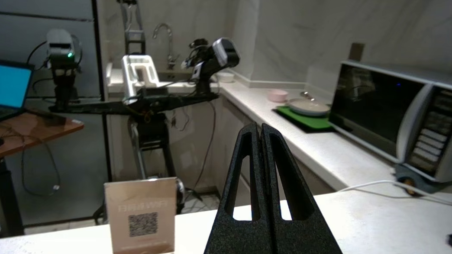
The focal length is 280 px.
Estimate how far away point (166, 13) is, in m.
1.975
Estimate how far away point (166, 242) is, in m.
0.477
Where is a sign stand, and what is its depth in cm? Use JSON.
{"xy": [142, 224], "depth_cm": 44.6}
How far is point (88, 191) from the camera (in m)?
1.830
